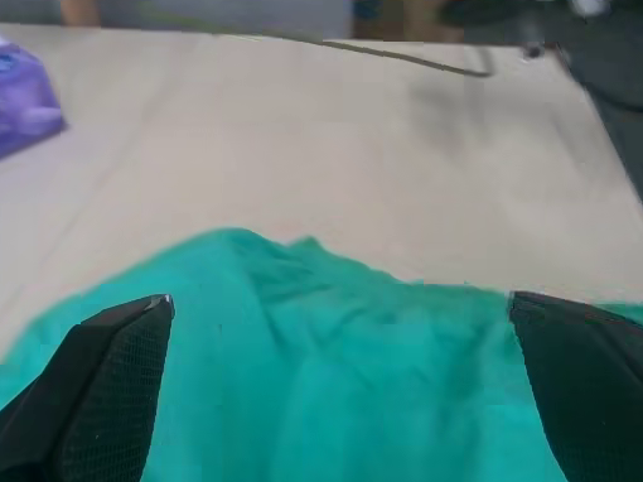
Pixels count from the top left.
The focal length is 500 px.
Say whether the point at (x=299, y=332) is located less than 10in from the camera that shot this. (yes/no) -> yes
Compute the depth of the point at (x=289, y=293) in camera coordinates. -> approx. 9.4in
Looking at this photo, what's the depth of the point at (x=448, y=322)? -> approx. 9.0in
